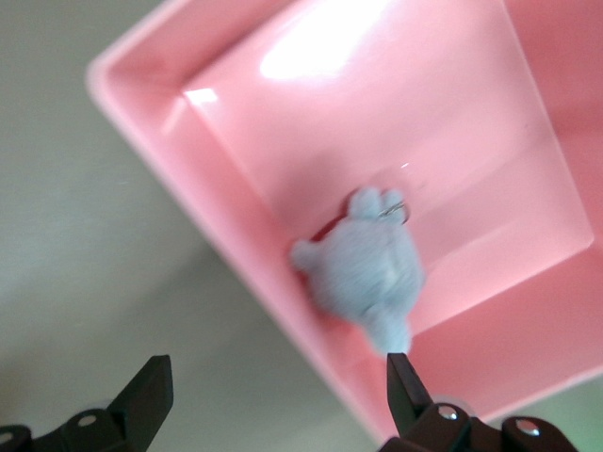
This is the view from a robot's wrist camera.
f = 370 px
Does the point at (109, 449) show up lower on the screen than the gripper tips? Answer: Yes
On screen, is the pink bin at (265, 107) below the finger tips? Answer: No
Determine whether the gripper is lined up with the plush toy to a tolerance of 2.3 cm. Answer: No
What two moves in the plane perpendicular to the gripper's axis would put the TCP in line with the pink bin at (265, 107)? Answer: Left: 1.7 cm, then up: 13.5 cm
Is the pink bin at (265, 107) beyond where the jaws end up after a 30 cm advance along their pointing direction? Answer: No
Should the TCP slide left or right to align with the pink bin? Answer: Left
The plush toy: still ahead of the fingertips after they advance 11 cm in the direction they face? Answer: No
